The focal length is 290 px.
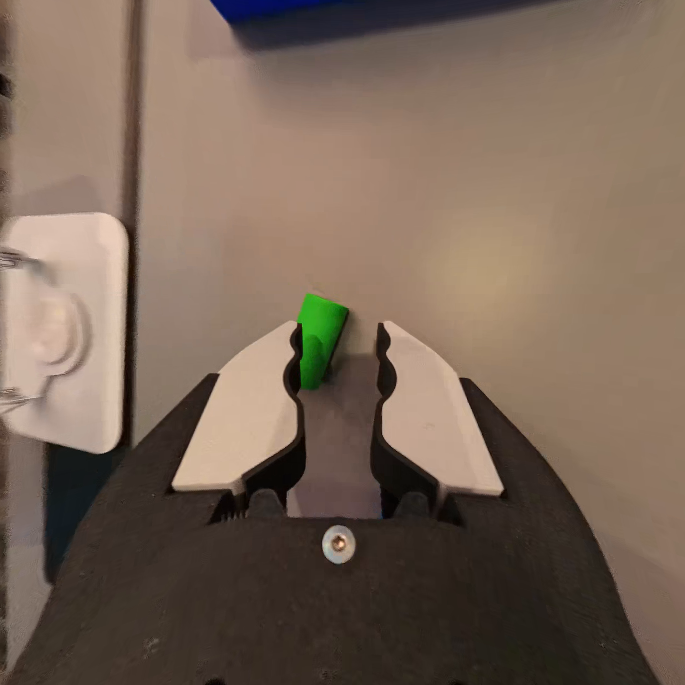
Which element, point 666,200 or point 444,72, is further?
point 444,72

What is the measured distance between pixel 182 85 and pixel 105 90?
87mm

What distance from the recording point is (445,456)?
0.069 meters

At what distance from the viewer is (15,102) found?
294 mm

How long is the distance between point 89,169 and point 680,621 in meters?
0.555

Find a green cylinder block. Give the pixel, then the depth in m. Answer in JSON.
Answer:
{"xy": [320, 341], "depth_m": 0.189}

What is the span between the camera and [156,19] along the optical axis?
244 millimetres

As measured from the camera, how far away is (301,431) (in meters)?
0.074

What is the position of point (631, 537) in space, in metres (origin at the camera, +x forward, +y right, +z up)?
(0.173, 0.173, -0.117)

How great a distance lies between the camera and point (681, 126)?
0.157 meters

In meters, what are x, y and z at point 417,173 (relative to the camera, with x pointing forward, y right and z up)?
(0.194, 0.051, 0.115)

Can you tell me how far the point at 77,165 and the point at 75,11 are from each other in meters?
0.140

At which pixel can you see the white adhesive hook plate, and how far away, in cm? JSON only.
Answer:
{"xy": [70, 330], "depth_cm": 26.9}

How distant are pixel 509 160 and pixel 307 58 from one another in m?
0.164

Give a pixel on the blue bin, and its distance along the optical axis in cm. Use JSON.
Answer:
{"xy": [278, 5], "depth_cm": 20.9}

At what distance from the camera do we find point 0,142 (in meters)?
1.358

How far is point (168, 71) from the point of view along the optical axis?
0.243 m

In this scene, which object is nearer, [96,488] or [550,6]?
[550,6]

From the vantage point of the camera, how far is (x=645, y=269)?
0.164m
